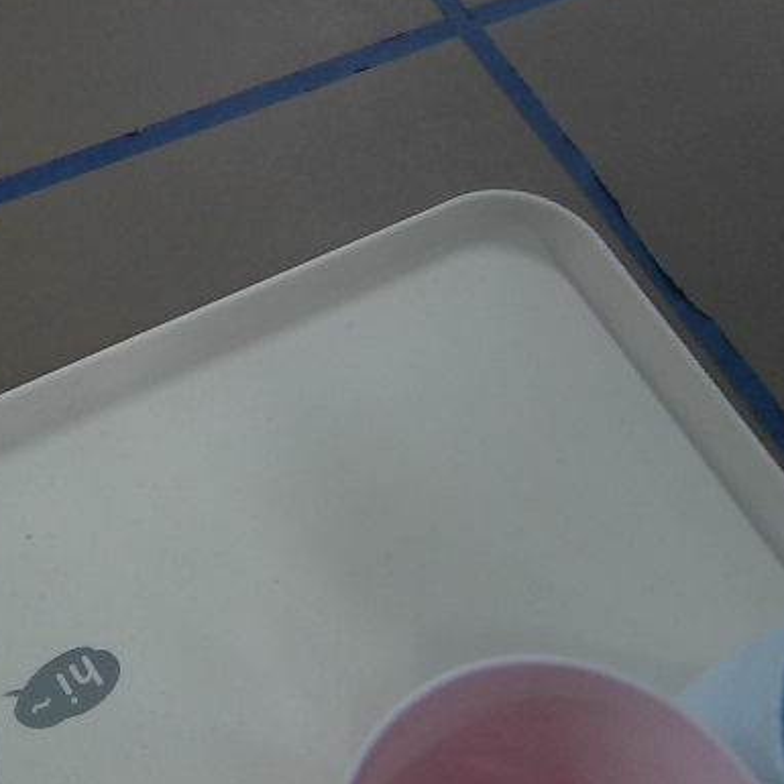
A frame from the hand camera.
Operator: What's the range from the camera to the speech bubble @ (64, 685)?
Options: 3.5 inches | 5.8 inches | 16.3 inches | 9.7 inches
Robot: 9.7 inches
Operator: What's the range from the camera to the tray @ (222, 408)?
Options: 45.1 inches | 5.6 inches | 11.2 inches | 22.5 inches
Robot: 11.2 inches
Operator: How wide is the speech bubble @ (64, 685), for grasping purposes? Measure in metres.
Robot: 0.016 metres
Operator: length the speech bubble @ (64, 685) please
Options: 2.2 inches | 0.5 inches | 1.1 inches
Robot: 1.1 inches
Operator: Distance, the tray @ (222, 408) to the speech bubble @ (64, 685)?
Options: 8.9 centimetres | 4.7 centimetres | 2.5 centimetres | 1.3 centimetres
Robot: 8.9 centimetres
